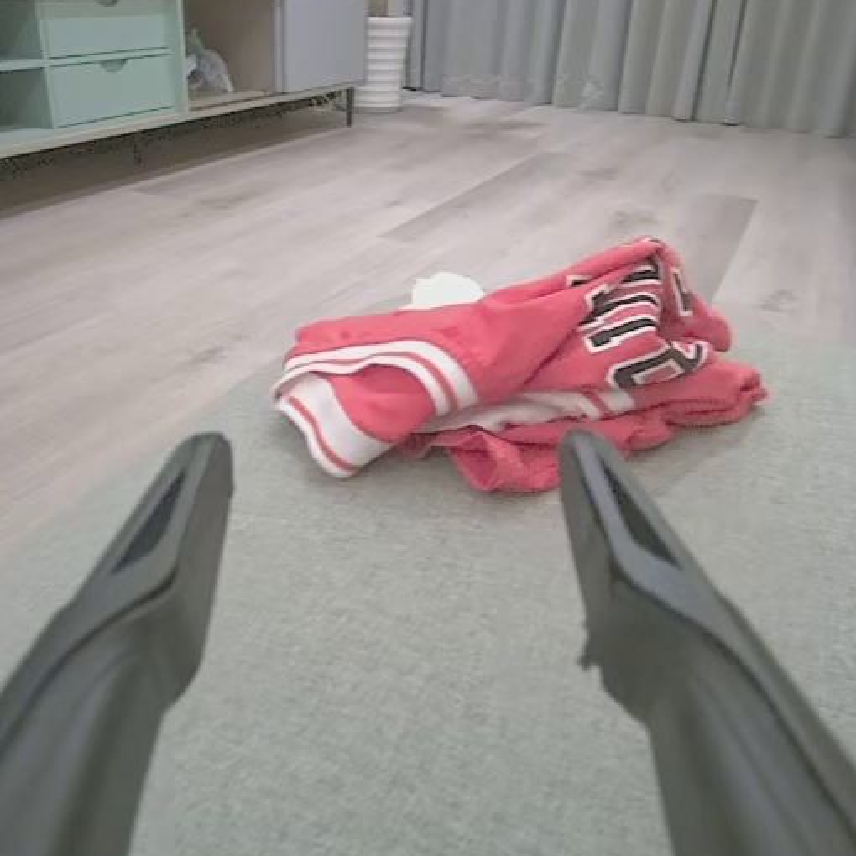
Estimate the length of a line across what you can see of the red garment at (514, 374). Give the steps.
Actual span ≈ 7.6 cm
Edges: (494, 292), (544, 489)
Apparent span = √((544 - 494)² + (489 - 292)²) = 203 px
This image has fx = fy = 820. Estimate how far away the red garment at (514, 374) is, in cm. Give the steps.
Depth = focal length × actual span / apparent span = 820 × 7.6 / 203 = 30.7 cm
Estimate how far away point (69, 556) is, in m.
0.284
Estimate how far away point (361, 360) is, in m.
0.325
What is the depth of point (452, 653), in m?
0.237
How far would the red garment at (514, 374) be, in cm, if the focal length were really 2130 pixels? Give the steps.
Depth = focal length × actual span / apparent span = 2130 × 7.6 / 203 = 79.7 cm
